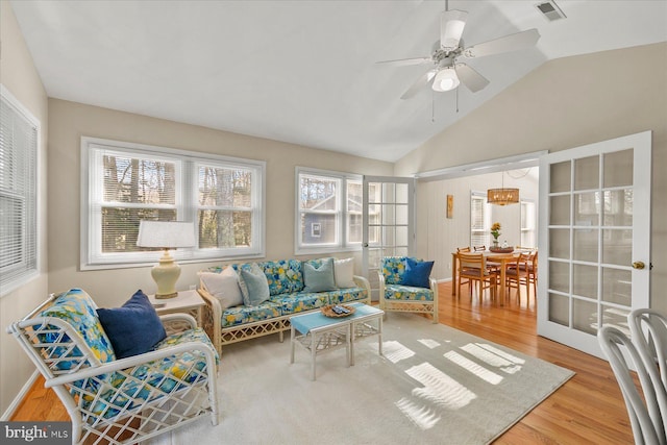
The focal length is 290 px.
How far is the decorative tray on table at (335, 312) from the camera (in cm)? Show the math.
Opposite edges: (320, 311), (354, 311)
Physical size ≈ 31.3 cm
Apparent size = 354 - 320 = 34 px
Depth = focal length * physical size / apparent size = 290 * 31.3 / 34 = 267.0 cm
